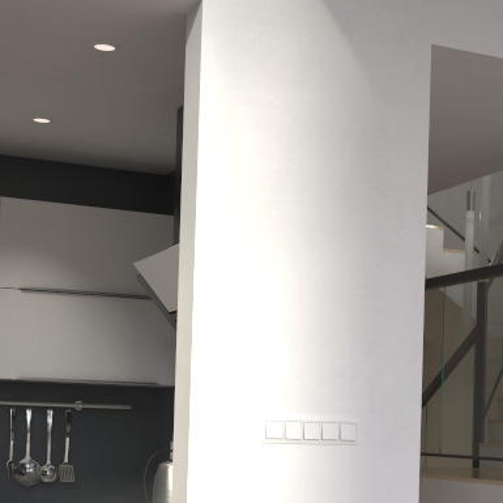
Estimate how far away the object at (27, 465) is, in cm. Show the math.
Opposite edges: (28, 406), (28, 486)
Real size ≈ 37.6 cm
Apparent size = 486 − 406 = 80 px
Focal length ≈ 1160 px
Distance = focal length × real size / apparent size = 1160 × 37.6 / 80 = 545.2 cm
